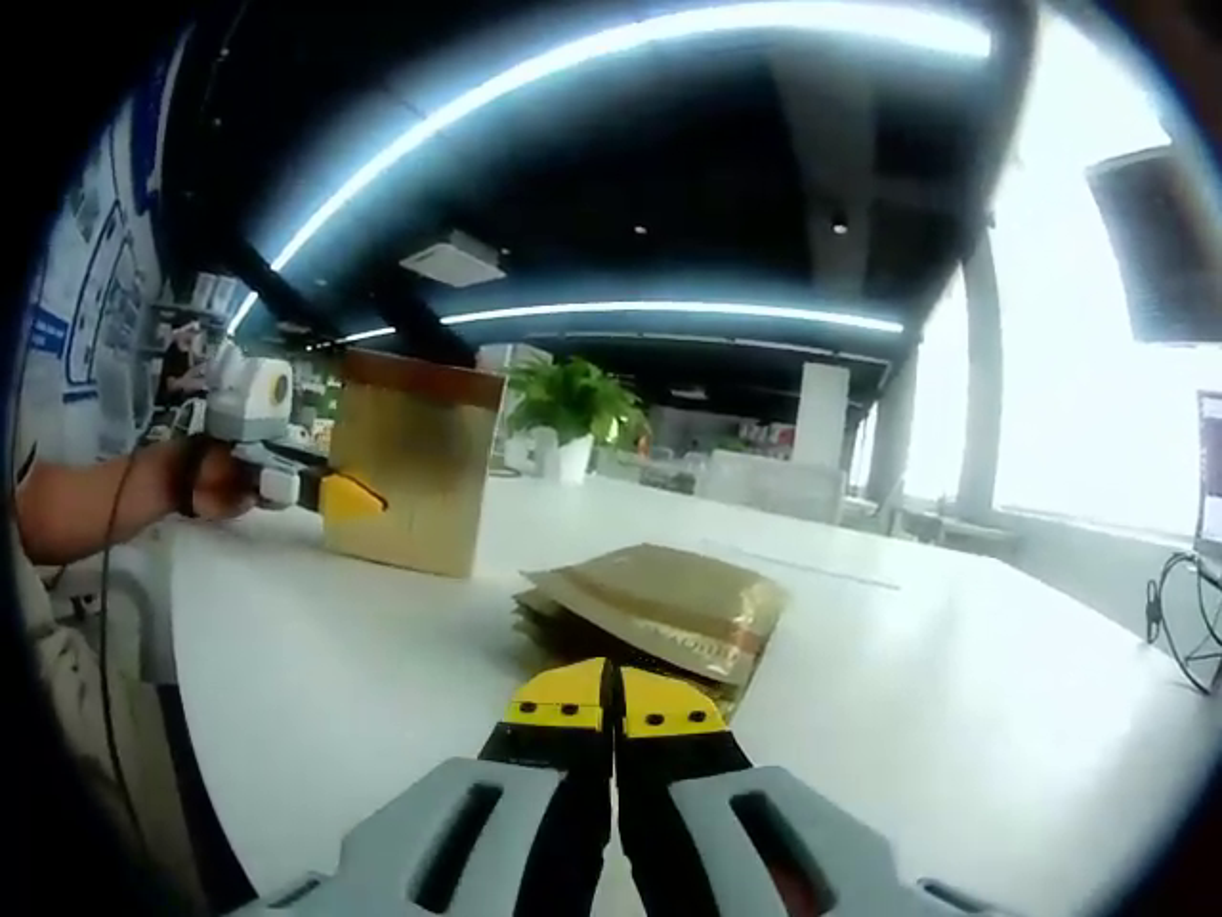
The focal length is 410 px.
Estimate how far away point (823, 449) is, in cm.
485.2
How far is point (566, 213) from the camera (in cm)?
289.7
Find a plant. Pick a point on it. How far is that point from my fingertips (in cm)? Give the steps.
Where the fingertips would meet: pixel (661, 636), depth ~ 12.8 cm
Plant: pixel (569, 396), depth ~ 93.4 cm
Ahead = object depth - fingertip depth = 93.4 - 12.8 = 80.6 cm
Right of the fingertips ~ -14.6 cm
Down from the fingertips ~ -22.8 cm
Straight-line distance = sqrt(ahead**2 + right**2 + down**2) = sqrt(80.6**2 + (-14.6)**2 + (-22.8)**2) = 85.0 cm
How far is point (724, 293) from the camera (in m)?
3.955
